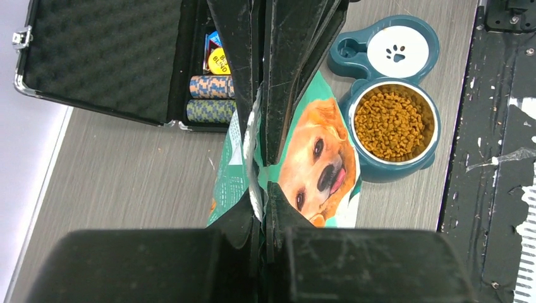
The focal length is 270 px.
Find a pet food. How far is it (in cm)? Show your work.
Location: (389, 121)
Endpoints: (356, 125), (425, 125)
Span in pixels = 425 - 356 = 69 px
True span ≈ 10.0 cm
Depth = focal length · true span / span in pixels = 270 · 10.0 / 69 = 39.1 cm
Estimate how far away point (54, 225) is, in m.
0.528
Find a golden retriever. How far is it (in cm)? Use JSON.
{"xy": [317, 175], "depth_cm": 19.0}
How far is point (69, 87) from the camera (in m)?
0.359
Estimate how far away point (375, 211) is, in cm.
42.5
